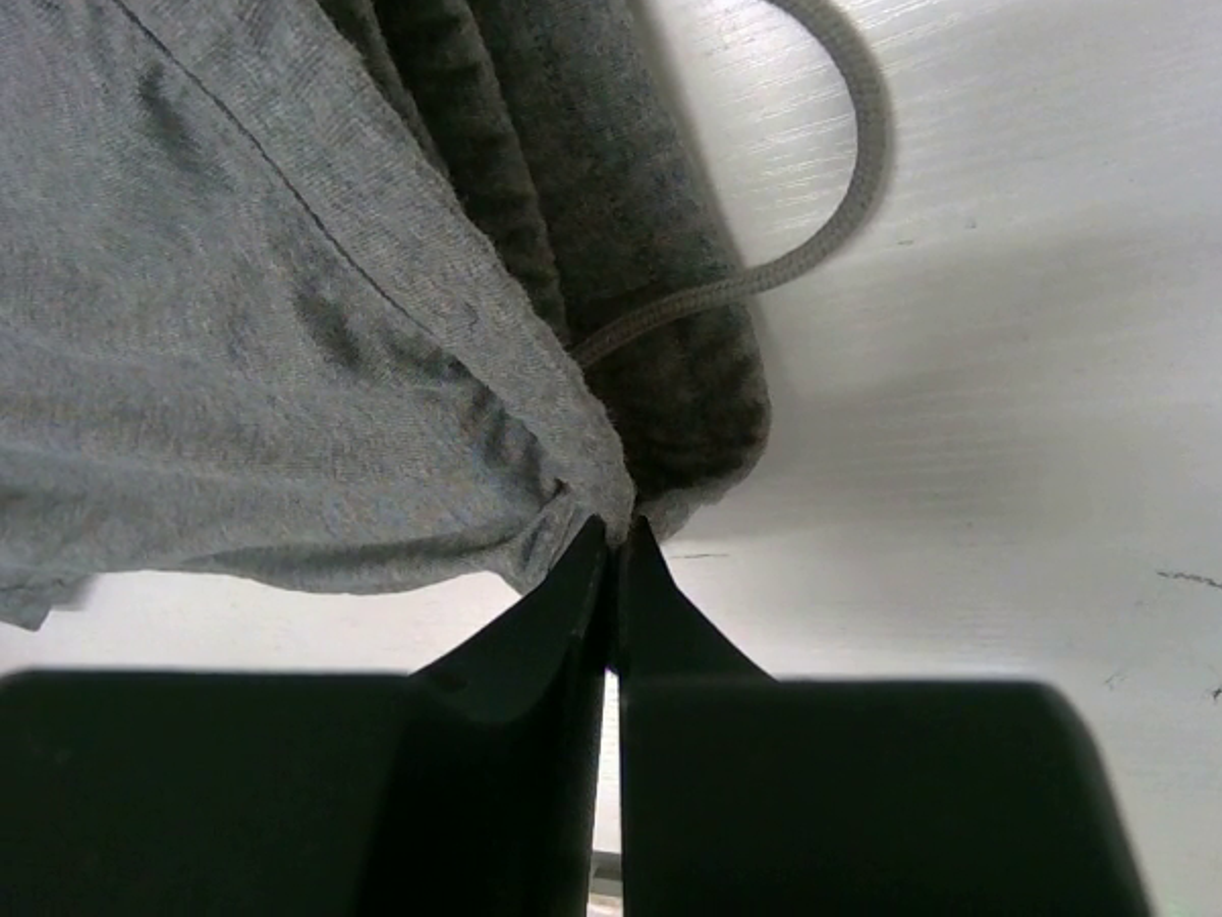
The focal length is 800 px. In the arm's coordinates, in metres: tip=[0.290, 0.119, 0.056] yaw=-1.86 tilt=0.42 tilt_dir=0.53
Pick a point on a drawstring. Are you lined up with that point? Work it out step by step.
Drawstring: pixel (872, 164)
Going straight down, the gripper lands at: (678, 423)
Gap right in the image ≈ 0.034 m
Gap up in the image ≈ 0.059 m
Image right, in the arm's axes = (cos(yaw), sin(yaw)) = (cos(-1.86), sin(-1.86)) = (-0.285, -0.958)
Image up, in the arm's axes = (-sin(yaw), cos(yaw)) = (0.958, -0.285)
Move = gap right * image right + gap up * image up = 0.034 * (-0.285, -0.958) + 0.059 * (0.958, -0.285) = (0.047, -0.049) m
Target = tip + move = (0.290, 0.119) + (0.047, -0.049) = (0.337, 0.070) m
Length of the move = sqrt(0.047^2 + (-0.049)^2) = 0.068 m
Lined up (within 0.02 m)? 0.068 >= 0.02, so no
